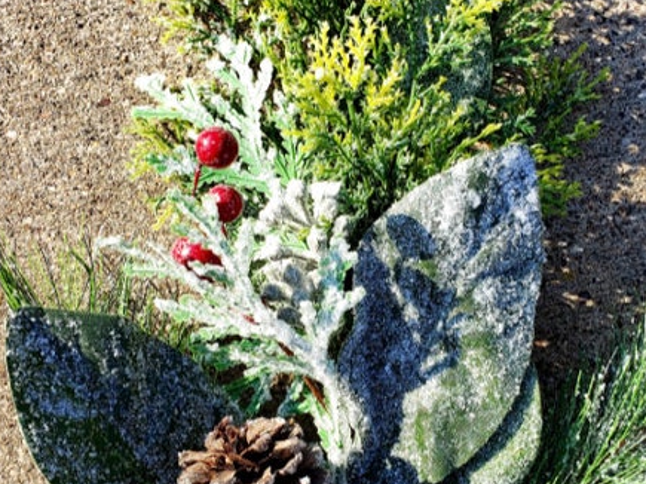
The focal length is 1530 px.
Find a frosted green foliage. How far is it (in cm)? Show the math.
Location: (444, 319)
Edges: (397, 483), (492, 153)
Size in pixels = √((492 − 397)² + (483 − 153)²) = 343 px
Real size ≈ 8.5 cm
Depth = focal length × real size ÷ size in pixels = 1530 × 8.5 ÷ 343 = 37.9 cm
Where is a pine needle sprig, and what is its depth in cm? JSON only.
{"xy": [628, 462], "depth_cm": 39.1}
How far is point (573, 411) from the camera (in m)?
0.40
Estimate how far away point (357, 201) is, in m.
0.39
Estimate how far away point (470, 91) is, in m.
0.39
